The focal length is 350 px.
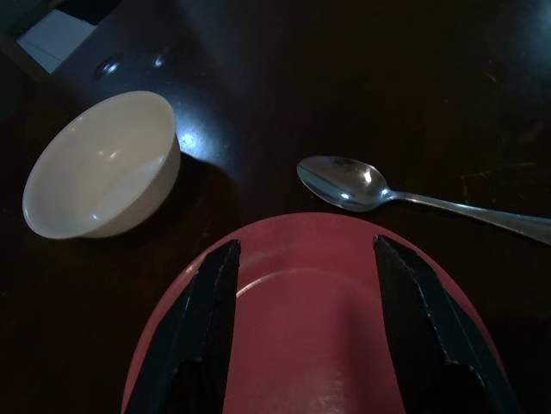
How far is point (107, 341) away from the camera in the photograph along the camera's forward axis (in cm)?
25.4

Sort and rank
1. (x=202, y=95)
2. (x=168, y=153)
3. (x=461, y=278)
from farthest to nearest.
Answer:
(x=202, y=95)
(x=168, y=153)
(x=461, y=278)

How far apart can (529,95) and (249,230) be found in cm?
21.7

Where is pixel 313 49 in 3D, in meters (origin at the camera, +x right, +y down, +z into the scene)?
(0.037, -0.157, 0.346)

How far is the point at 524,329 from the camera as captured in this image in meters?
0.17

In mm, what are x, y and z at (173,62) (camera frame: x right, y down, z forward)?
(-126, -176, 421)

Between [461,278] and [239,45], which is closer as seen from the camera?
[461,278]

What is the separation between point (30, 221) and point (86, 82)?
11.13 inches

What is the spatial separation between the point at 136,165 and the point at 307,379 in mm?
248

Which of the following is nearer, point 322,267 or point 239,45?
point 322,267

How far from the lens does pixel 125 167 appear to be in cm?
33.1

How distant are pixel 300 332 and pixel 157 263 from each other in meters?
0.13

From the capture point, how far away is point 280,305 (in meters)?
0.21

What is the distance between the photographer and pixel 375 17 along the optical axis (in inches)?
13.26

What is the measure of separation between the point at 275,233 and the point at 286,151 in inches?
3.57

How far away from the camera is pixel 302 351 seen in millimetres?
191

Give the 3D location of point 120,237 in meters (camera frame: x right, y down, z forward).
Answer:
(-0.134, 0.026, 0.298)

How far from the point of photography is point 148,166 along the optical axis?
1.077 ft

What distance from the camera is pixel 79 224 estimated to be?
0.961 ft

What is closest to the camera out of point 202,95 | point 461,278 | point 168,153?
point 461,278

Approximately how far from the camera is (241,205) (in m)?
0.27

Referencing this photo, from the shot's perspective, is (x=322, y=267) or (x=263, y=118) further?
(x=263, y=118)

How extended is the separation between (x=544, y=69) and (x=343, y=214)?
7.12 inches
